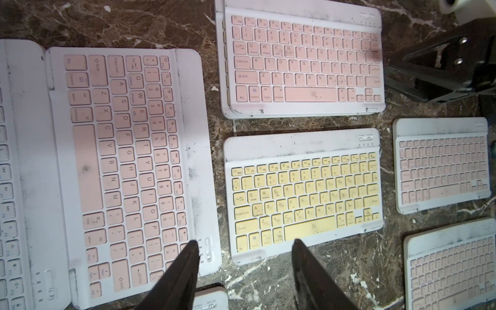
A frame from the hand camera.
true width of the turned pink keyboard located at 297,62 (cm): 9.7
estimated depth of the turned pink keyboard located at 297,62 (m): 0.229
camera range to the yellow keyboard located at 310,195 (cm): 24.8
